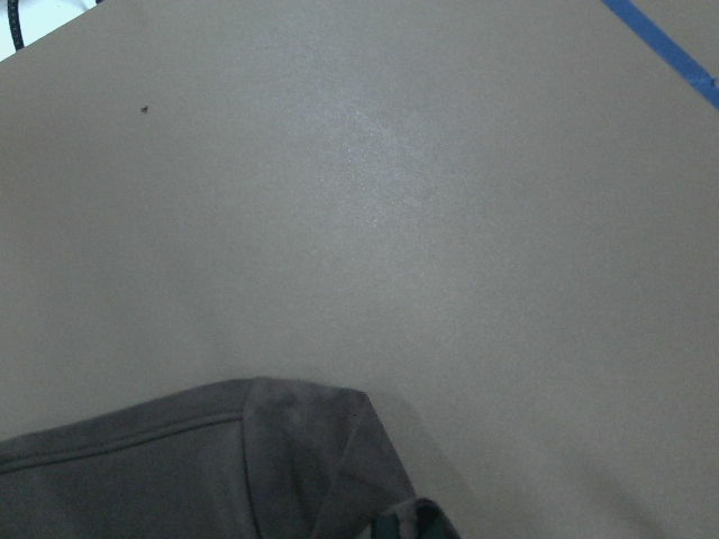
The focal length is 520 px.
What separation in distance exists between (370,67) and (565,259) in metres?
0.131

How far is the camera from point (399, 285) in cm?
21.8

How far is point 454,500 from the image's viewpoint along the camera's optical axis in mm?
189

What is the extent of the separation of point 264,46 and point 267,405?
18.0cm

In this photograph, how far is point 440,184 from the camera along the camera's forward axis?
23.0 centimetres

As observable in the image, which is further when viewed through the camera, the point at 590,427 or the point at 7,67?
the point at 7,67

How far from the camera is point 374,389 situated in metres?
0.206

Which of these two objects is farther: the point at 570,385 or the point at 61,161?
the point at 61,161

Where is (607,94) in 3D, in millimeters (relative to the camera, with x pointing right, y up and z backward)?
(111, 78, -234)

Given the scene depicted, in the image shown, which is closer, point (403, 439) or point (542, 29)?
point (403, 439)

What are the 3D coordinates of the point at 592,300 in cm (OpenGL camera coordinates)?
(9.2, -1.3, -20.6)

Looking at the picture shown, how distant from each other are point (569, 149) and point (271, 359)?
0.516 feet

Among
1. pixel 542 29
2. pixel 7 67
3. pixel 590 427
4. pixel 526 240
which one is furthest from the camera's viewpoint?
pixel 7 67

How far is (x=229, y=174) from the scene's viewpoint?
0.245 meters

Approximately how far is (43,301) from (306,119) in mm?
147

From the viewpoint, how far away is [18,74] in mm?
282

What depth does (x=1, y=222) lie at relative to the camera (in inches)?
9.93

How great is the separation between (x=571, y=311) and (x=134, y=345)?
7.18 inches

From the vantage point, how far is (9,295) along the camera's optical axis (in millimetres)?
239

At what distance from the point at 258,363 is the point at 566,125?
6.69 inches

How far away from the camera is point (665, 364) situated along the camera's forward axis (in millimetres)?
195

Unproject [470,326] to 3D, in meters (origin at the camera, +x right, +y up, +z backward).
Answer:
(0.044, -0.023, -0.209)

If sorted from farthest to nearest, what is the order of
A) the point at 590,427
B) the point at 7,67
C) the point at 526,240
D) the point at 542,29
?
the point at 7,67, the point at 542,29, the point at 526,240, the point at 590,427
